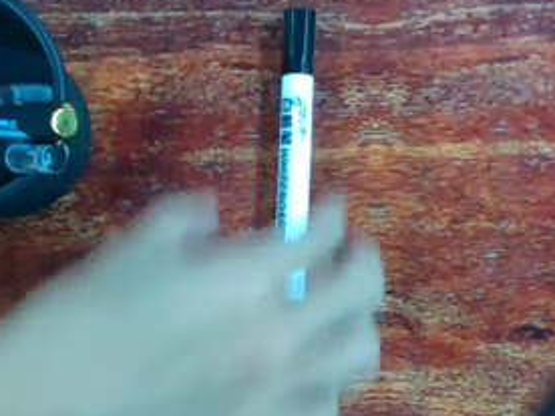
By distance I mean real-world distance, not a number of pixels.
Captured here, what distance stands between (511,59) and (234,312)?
0.797 feet

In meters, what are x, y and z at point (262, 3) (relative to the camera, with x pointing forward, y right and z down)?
(0.456, -0.008, -0.100)

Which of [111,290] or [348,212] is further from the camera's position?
[348,212]

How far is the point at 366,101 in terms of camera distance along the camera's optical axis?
17.92 inches

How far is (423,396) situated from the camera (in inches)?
17.62

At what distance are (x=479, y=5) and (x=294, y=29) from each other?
3.69 inches

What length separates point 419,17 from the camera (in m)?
0.458

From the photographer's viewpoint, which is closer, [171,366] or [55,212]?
[171,366]

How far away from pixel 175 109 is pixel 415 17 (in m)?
0.126

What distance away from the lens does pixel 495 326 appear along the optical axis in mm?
451

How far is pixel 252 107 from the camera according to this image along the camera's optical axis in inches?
17.84

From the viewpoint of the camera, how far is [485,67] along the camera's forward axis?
1.502ft

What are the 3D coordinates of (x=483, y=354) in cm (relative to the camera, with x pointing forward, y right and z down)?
(45.0, 10.3, 7.3)

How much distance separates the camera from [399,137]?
0.455m

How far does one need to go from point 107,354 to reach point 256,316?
4.9cm

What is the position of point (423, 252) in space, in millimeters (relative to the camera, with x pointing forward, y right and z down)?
(452, 72, 22)

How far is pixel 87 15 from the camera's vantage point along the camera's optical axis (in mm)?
453

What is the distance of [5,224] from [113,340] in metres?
0.201

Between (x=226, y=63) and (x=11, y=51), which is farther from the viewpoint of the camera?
(x=226, y=63)

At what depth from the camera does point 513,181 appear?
1.493 ft

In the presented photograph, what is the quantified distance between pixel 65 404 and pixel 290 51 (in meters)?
0.236

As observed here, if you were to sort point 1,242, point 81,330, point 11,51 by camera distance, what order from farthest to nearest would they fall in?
point 1,242 → point 11,51 → point 81,330

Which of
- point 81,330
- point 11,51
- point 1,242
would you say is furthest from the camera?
point 1,242
